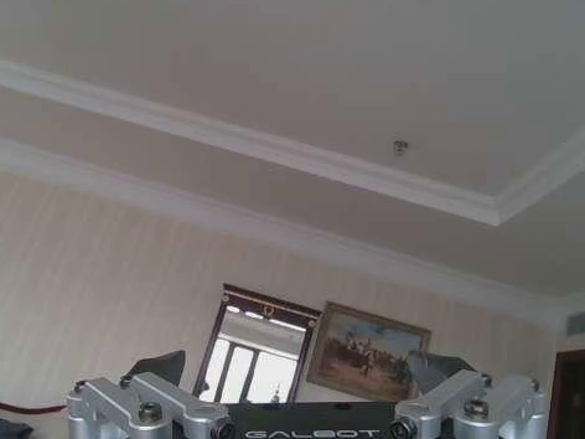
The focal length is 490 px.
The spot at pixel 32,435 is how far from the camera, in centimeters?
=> 278.9 centimeters or so.
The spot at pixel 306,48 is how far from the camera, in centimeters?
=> 212.1 centimeters or so.
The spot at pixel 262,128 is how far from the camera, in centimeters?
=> 280.5 centimeters or so.
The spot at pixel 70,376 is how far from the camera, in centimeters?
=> 324.7 centimeters or so.
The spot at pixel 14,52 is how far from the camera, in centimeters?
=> 269.7 centimeters or so.
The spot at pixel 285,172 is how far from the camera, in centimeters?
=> 298.7 centimeters or so.
